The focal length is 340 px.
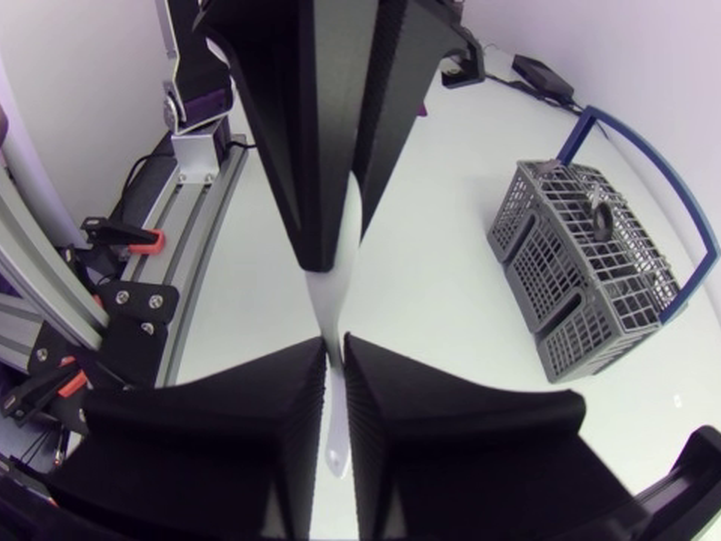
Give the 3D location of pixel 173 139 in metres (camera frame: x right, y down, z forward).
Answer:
(-0.226, -0.159, 0.348)

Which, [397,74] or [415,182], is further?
[415,182]

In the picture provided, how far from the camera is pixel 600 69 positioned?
68.3cm

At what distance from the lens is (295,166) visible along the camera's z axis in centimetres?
8.0

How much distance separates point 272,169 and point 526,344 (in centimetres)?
33.9

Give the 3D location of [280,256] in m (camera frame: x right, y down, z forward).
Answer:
(-0.089, -0.016, 0.374)

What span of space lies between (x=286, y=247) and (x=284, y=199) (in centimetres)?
31.0

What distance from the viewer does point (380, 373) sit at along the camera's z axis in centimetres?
6.9

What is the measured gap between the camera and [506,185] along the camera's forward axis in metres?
0.501

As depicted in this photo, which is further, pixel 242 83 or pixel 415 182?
pixel 415 182

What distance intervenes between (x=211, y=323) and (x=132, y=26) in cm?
185.1

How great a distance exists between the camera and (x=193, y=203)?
0.358 m

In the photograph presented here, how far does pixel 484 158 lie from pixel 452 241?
0.737 ft

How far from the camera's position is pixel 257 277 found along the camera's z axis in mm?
355

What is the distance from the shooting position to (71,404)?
197mm

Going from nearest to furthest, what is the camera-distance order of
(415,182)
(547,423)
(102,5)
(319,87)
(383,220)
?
(547,423)
(319,87)
(383,220)
(415,182)
(102,5)

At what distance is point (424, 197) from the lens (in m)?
0.458

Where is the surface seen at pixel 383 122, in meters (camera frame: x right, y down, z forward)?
(0.006, -0.036, 0.078)

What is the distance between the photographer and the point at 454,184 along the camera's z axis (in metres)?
0.486

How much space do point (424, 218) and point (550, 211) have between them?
17.8 cm

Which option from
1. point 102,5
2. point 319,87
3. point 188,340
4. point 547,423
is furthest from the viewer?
point 102,5

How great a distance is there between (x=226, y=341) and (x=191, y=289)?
0.066m

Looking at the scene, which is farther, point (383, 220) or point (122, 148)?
point (122, 148)
